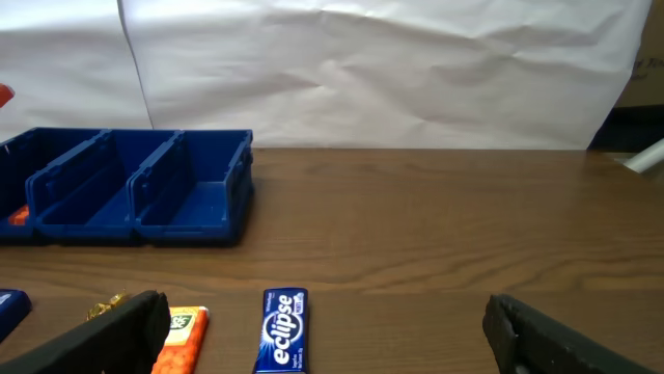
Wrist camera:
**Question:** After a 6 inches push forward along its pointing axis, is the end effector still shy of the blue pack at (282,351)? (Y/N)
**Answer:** N.

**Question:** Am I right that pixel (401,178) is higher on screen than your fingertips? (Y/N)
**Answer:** Y.

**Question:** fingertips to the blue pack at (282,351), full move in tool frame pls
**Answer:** Move the gripper 3.7 centimetres left, 14.7 centimetres down and 8.8 centimetres forward.

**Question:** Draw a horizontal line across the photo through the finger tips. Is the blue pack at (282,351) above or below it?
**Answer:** In the photo, the blue pack at (282,351) is below the finger tips.

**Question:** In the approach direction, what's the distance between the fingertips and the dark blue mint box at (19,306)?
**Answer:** Around 13.1 centimetres forward.

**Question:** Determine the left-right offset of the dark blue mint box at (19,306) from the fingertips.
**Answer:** Probably 27.1 centimetres left.

